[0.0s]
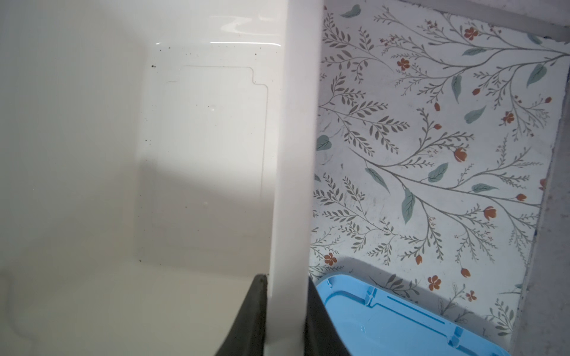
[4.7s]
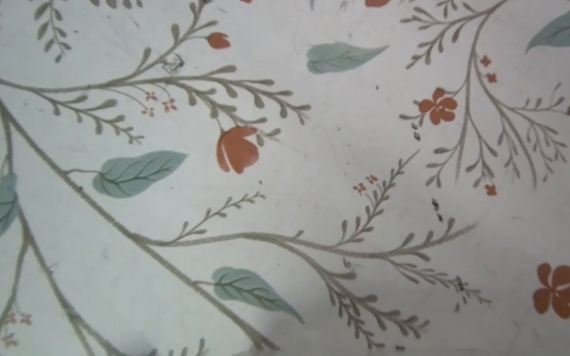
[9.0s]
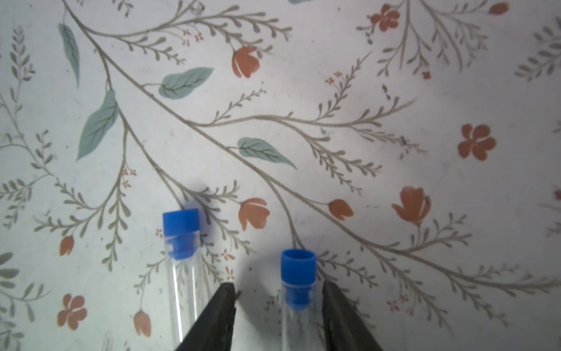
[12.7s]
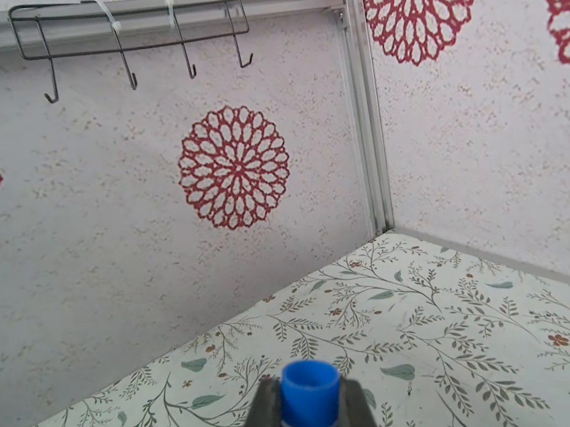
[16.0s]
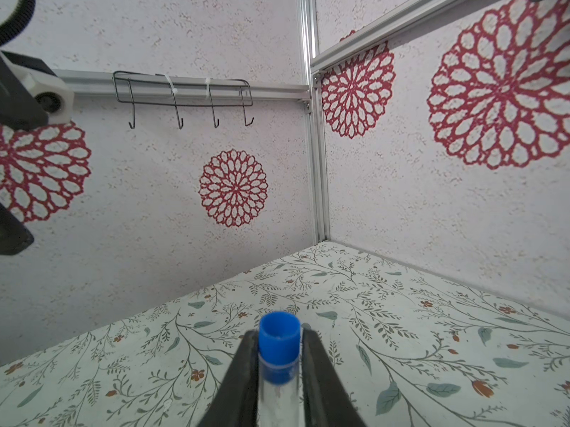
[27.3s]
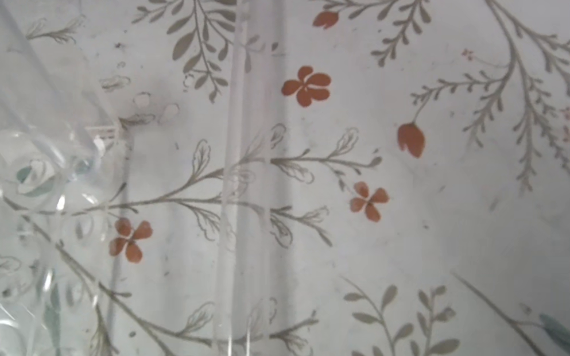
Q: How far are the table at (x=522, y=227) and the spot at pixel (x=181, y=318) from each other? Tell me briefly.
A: My estimate is 104 mm.
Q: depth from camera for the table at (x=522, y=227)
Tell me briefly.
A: Maybe 124 mm.
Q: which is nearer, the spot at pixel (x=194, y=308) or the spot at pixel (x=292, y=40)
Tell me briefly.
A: The spot at pixel (x=194, y=308), I think.
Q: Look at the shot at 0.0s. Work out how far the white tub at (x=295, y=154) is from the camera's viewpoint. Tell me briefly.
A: 72 mm from the camera.
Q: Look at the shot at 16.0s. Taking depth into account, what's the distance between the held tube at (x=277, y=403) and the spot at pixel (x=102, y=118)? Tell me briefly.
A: ~502 mm
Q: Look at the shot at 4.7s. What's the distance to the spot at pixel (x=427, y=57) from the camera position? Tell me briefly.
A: That's 128 mm.
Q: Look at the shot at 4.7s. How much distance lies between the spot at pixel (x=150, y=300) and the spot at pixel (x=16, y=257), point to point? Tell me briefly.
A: Close to 47 mm.
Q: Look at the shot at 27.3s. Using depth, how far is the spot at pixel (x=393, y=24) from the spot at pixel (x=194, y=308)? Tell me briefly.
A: About 123 mm apart.
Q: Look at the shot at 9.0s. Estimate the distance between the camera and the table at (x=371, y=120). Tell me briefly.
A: Roughly 104 mm from the viewpoint.
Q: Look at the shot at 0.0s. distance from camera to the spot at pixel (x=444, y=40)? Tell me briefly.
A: Its depth is about 255 mm.
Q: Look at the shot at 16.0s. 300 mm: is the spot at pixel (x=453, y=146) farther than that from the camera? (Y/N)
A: Y
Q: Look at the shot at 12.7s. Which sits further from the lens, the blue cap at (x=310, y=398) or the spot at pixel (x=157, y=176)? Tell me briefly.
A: Farther: the spot at pixel (x=157, y=176)
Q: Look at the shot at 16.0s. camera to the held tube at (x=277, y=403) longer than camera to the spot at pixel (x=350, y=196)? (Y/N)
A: N
